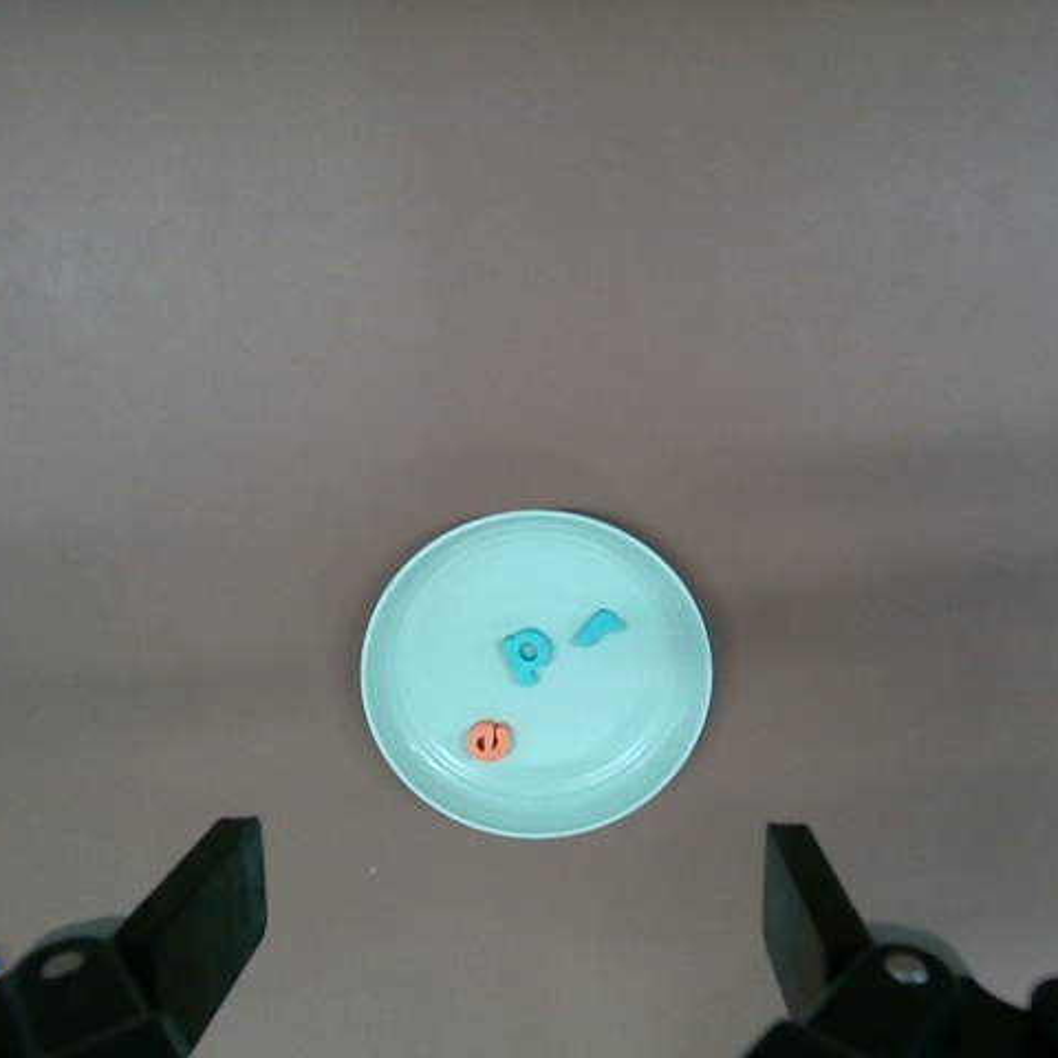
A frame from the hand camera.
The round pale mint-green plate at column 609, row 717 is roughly one hundred ninety-seven millimetres across.
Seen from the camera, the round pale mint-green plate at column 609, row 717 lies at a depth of five hundred twelve millimetres.
